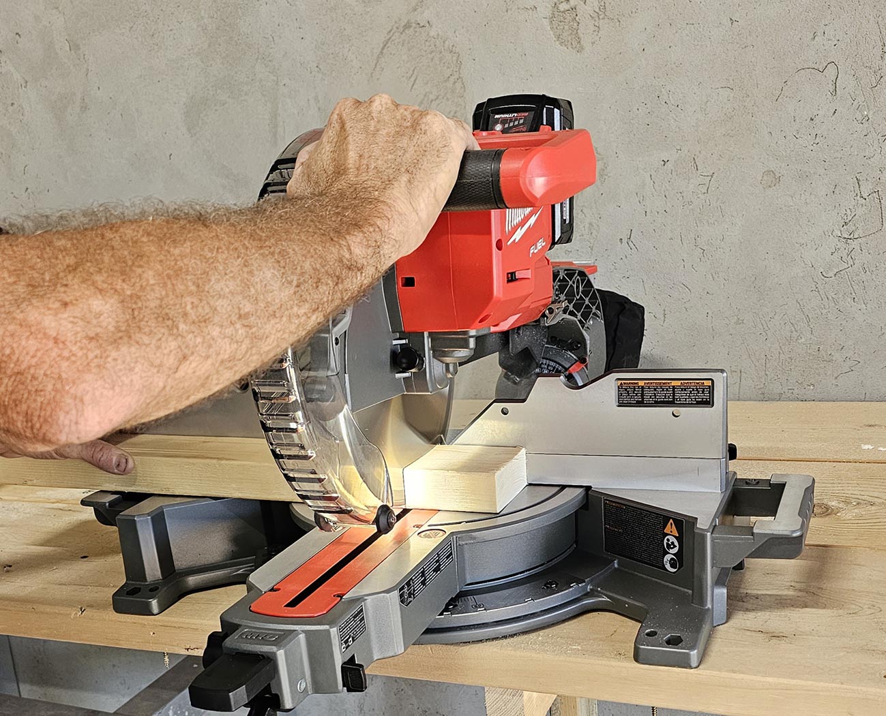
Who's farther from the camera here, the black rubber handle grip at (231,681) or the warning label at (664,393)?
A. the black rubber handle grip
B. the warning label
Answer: B.
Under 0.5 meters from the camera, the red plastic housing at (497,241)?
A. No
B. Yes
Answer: A.
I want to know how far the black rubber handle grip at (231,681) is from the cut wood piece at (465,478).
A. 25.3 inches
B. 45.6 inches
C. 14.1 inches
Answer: C.
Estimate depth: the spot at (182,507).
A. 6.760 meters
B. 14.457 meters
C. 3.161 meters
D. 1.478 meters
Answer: D.
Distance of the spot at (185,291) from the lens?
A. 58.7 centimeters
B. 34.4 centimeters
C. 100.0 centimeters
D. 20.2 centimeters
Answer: C.
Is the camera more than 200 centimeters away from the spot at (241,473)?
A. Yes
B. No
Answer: B.
